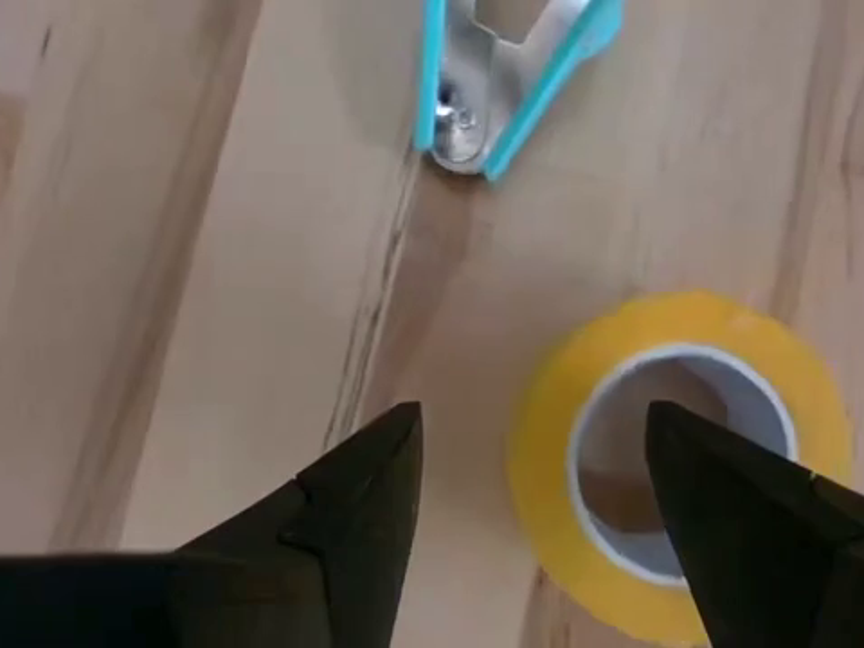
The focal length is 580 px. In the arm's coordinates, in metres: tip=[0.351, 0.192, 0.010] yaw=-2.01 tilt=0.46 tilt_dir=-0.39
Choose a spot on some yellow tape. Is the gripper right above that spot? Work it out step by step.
Yellow tape: pixel (557, 443)
Where the gripper would land: (546, 423)
Error right in the image ≈ 0.002 m
Error up in the image ≈ -0.004 m
Image right, in the arm's axes = (cos(yaw), sin(yaw)) = (cos(-2.01), sin(-2.01)) = (-0.425, -0.905)
Image up, in the arm's axes = (-sin(yaw), cos(yaw)) = (0.905, -0.425)
Move = error right · image right + error up · image up = 0.002 · (-0.425, -0.905) + (-0.004) · (0.905, -0.425) = (-0.004, 0.000) m
Goal = tip + move = (0.351, 0.192) + (-0.004, 0.000) = (0.347, 0.192) m
Distance to move = √((-0.004)² + 0.000²) = 0.004 m
Lined up (within 0.02 m)? 0.004 < 0.02, so yes
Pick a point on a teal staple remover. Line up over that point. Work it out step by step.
Teal staple remover: pixel (503, 81)
Where the gripper would land: (546, 423)
Error right in the image ≈ -0.008 m
Error up in the image ≈ 0.074 m
Image right, in the arm's axes = (cos(yaw), sin(yaw)) = (cos(-2.01), sin(-2.01)) = (-0.425, -0.905)
Image up, in the arm's axes = (-sin(yaw), cos(yaw)) = (0.905, -0.425)
Move = error right · image right + error up · image up = -0.008 · (-0.425, -0.905) + 0.074 · (0.905, -0.425) = (0.070, -0.024) m
Goal = tip + move = (0.351, 0.192) + (0.070, -0.024) = (0.421, 0.168) m
Distance to move = √(0.070² + (-0.024)²) = 0.074 m
Lined up before moving (within 0.02 m)? 0.074 ≥ 0.02, so no
